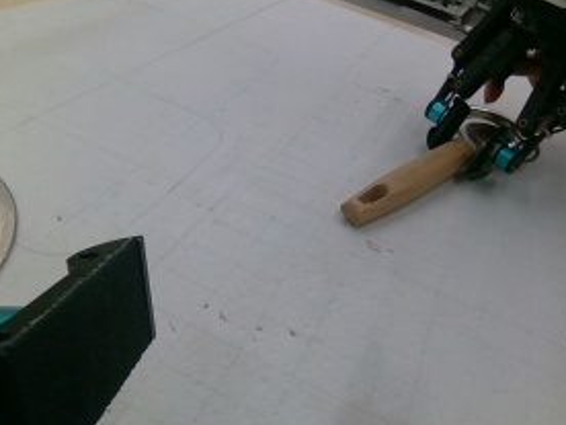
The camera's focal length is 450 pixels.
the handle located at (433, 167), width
The real width of the handle located at (433, 167) is roughly 0.021 m.
